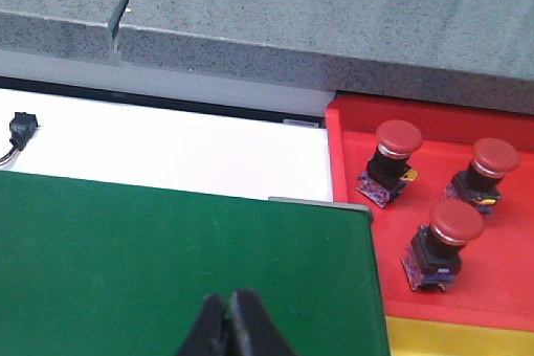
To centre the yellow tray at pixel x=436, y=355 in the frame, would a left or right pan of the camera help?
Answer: right
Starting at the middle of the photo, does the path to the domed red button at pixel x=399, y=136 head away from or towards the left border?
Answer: away from
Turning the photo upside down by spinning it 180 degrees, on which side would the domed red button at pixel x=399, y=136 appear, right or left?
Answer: left
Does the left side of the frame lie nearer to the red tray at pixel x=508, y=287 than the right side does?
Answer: no
